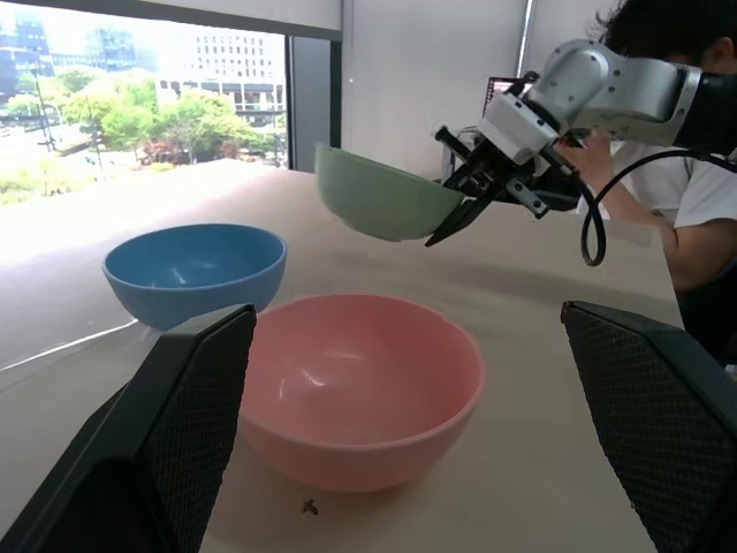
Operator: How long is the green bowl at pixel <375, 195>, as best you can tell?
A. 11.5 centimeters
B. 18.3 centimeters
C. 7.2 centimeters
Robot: A. 11.5 centimeters
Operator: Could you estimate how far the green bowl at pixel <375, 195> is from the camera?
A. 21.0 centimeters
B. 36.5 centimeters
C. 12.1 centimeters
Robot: B. 36.5 centimeters
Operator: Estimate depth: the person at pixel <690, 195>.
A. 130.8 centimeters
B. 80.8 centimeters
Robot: B. 80.8 centimeters
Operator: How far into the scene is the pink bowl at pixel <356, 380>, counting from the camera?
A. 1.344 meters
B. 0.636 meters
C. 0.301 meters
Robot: C. 0.301 meters
